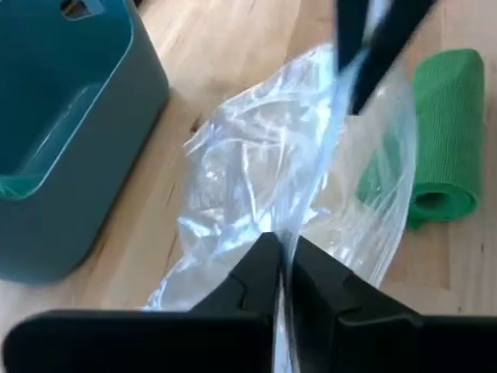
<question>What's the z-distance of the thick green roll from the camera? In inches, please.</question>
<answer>Roughly 7.5 inches</answer>
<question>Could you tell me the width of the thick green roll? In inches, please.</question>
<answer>Roughly 1.3 inches</answer>
